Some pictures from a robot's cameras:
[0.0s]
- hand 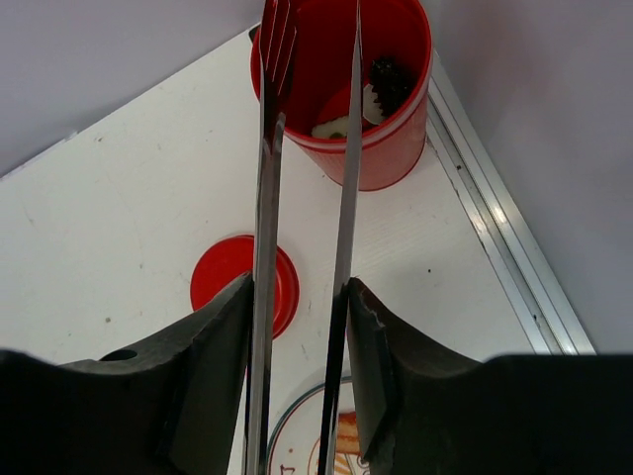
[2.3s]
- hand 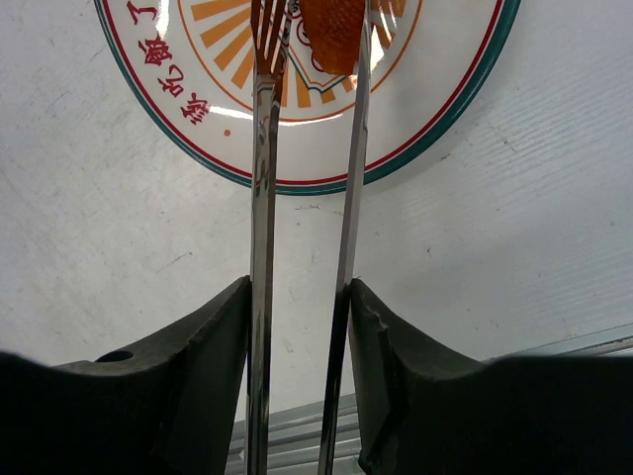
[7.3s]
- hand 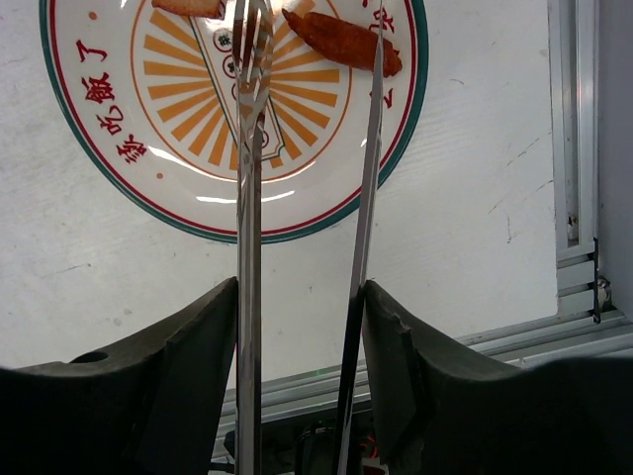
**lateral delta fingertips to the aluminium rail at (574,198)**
right by 7.8 in

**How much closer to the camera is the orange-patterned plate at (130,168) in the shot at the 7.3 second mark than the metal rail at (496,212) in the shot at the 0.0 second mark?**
4.3 in

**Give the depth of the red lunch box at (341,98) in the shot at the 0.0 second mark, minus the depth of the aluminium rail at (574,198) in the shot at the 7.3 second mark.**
3.2 in

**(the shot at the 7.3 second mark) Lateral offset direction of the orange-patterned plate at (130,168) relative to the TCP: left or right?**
left

